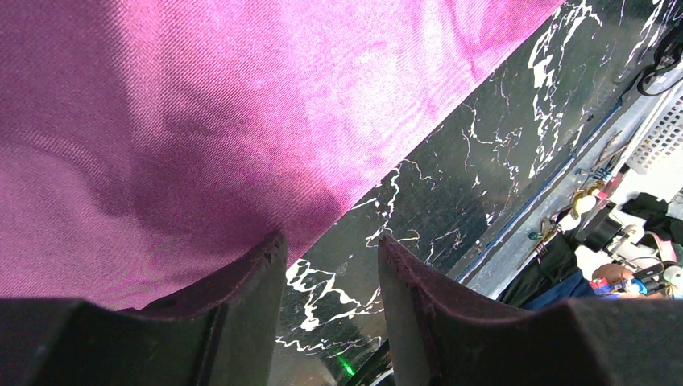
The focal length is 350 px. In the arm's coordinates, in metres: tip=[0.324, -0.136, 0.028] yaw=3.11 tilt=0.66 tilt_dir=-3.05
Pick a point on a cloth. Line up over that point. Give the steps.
Cloth: at (209, 118)
Spot straight below the gripper: (318, 226)
Offset right in the picture ≈ -0.030 m
Offset up in the picture ≈ 0.063 m
Picture right, in the arm's axes = (cos(yaw), sin(yaw)) = (cos(3.11), sin(3.11)) = (-1.000, 0.032)
Picture up, in the arm's axes = (-sin(yaw), cos(yaw)) = (-0.032, -1.000)
Move = offset right × picture right + offset up × picture up = -0.030 × (-1.000, 0.032) + 0.063 × (-0.032, -1.000) = (0.028, -0.064) m
Goal = tip + move = (0.324, -0.136) + (0.028, -0.064) = (0.352, -0.200) m
Length of the move = √(0.028² + (-0.064)²) = 0.070 m
Already lined up (within 0.02 m)? 0.070 ≥ 0.02, so no
